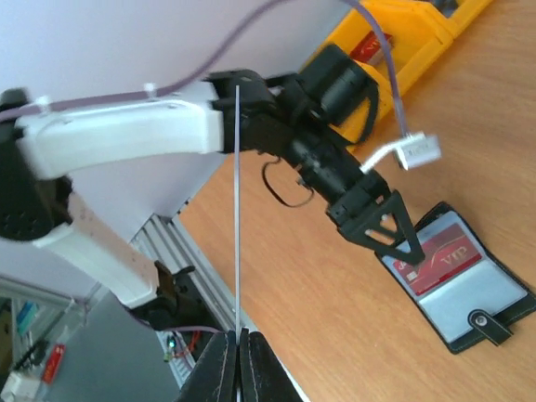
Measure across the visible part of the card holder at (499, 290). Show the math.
Real size ~ 10.3 cm
Edges: (422, 313), (492, 254)
Size in pixels = sqrt((492 - 422)**2 + (313 - 254)**2) = 92 px
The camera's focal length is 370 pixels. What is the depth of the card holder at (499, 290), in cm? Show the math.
Distance from the camera = focal length * real size / size in pixels = 370 * 10.3 / 92 = 41.4 cm
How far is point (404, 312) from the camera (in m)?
0.454
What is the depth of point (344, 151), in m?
0.395
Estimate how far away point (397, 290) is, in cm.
47.0
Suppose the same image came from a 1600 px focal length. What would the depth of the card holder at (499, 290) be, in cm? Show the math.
Distance from the camera = focal length * real size / size in pixels = 1600 * 10.3 / 92 = 179.1 cm
